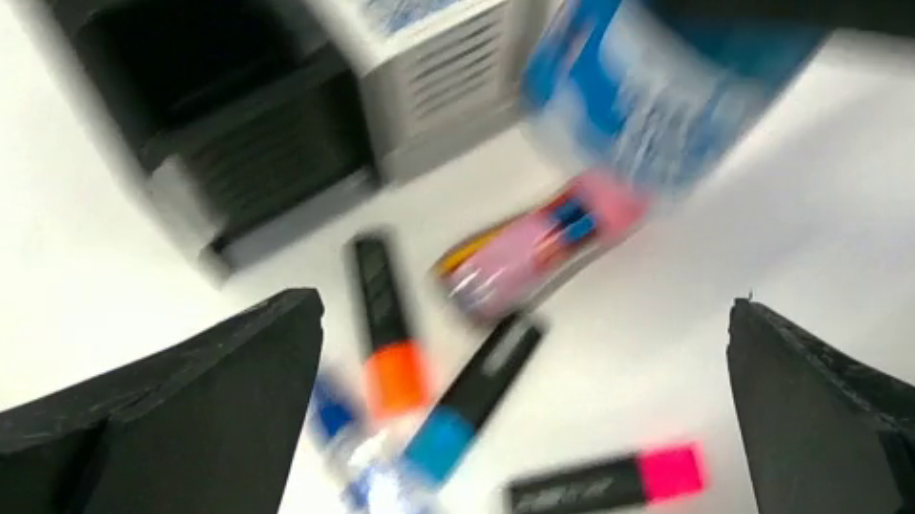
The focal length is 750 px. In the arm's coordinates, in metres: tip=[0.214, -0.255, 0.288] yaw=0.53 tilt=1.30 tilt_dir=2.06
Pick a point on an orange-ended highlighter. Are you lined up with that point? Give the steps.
Orange-ended highlighter: at (394, 369)
Where the gripper would land if lowered vertically: (470, 468)
Error right in the image ≈ -0.044 m
Error up in the image ≈ 0.048 m
Image right, in the arm's axes = (cos(yaw), sin(yaw)) = (cos(0.53), sin(0.53)) = (0.863, 0.506)
Image up, in the arm's axes = (-sin(yaw), cos(yaw)) = (-0.506, 0.863)
Move = error right · image right + error up · image up = -0.044 · (0.863, 0.506) + 0.048 · (-0.506, 0.863) = (-0.062, 0.019) m
Goal = tip + move = (0.214, -0.255) + (-0.062, 0.019) = (0.152, -0.236) m
Distance to move = √((-0.062)² + 0.019²) = 0.065 m
Lined up (within 0.02 m)? 0.065 ≥ 0.02, so no
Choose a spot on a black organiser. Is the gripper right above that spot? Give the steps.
Black organiser: at (255, 140)
Where the gripper would land if lowered vertically: (470, 468)
Error right in the image ≈ -0.110 m
Error up in the image ≈ 0.132 m
Image right, in the arm's axes = (cos(yaw), sin(yaw)) = (cos(0.53), sin(0.53)) = (0.863, 0.506)
Image up, in the arm's axes = (-sin(yaw), cos(yaw)) = (-0.506, 0.863)
Move = error right · image right + error up · image up = -0.110 · (0.863, 0.506) + 0.132 · (-0.506, 0.863) = (-0.162, 0.058) m
Goal = tip + move = (0.214, -0.255) + (-0.162, 0.058) = (0.052, -0.197) m
Distance to move = √((-0.162)² + 0.058²) = 0.172 m
Lined up (within 0.02 m)? 0.172 ≥ 0.02, so no
